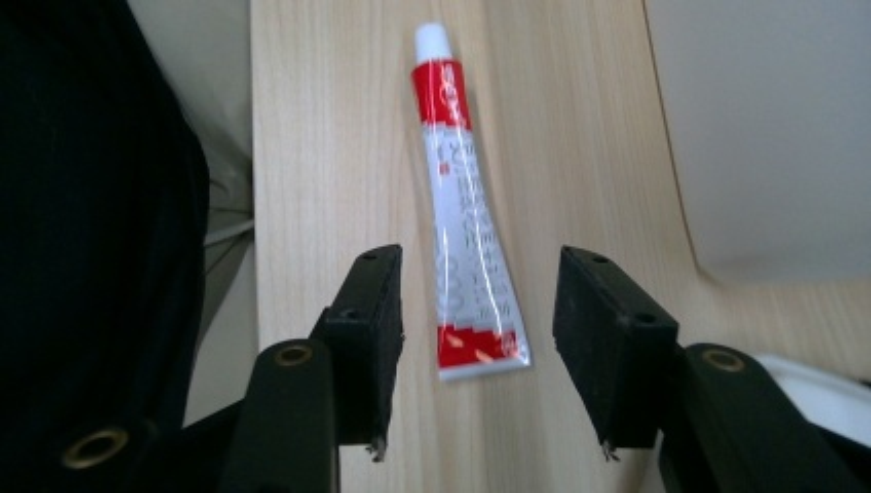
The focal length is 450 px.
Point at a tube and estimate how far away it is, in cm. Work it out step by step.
Location: (481, 335)
Endpoints: (456, 62), (485, 373)
Apparent span = sqrt((485 - 456)^2 + (373 - 62)^2) = 312 px
True span: about 11.7 cm
Depth = focal length * true span / apparent span = 450 * 11.7 / 312 = 16.9 cm
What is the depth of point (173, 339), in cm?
24.5
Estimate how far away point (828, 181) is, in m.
0.108
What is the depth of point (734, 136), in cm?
13.5
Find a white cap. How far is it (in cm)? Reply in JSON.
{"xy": [430, 35], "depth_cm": 17.3}
